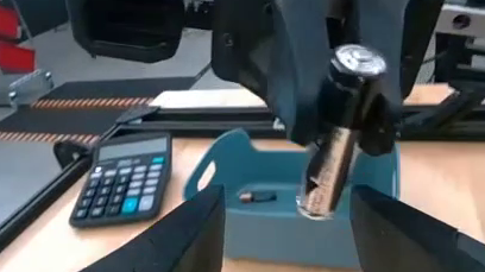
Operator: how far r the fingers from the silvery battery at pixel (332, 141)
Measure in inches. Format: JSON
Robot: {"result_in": 1.2}
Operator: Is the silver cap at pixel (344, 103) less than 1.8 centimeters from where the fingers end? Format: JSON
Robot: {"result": false}
